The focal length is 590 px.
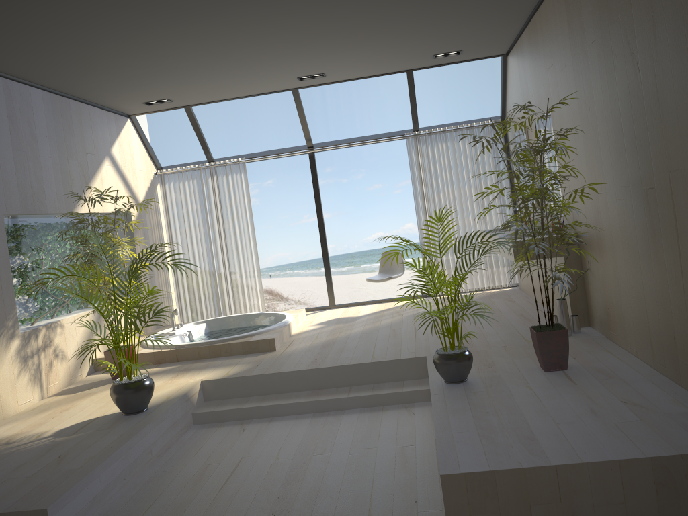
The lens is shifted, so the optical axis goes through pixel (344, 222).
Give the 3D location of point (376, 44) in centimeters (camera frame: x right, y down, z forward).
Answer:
(31, -170, 566)

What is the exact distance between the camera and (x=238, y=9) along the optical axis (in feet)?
14.1

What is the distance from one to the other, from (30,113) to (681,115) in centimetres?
509

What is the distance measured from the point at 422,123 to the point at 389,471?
1512cm

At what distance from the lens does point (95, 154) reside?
6.35 meters

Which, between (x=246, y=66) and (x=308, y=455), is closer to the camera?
(x=308, y=455)

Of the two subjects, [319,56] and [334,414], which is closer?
[334,414]

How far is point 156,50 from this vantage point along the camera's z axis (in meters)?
4.97

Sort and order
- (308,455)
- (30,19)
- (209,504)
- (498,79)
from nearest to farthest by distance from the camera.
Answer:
(209,504), (308,455), (30,19), (498,79)

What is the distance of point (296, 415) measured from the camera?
4464 millimetres

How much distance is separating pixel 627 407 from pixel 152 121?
15.4 meters

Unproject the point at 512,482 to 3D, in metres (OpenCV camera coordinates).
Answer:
(0.72, 1.11, 2.54)

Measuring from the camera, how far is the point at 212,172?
305 inches

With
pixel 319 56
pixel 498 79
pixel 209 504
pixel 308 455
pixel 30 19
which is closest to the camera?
pixel 209 504

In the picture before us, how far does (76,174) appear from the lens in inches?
234

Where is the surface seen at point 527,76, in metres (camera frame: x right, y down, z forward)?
(1.82, -1.45, 5.90)

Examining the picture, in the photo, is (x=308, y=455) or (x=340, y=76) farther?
(x=340, y=76)

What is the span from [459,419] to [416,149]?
469cm

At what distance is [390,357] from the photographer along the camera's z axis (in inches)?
188

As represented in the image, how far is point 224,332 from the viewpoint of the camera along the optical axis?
690 centimetres

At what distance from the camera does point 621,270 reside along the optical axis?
3.95m

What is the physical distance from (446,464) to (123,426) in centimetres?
227

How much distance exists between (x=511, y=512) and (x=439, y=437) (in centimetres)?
53
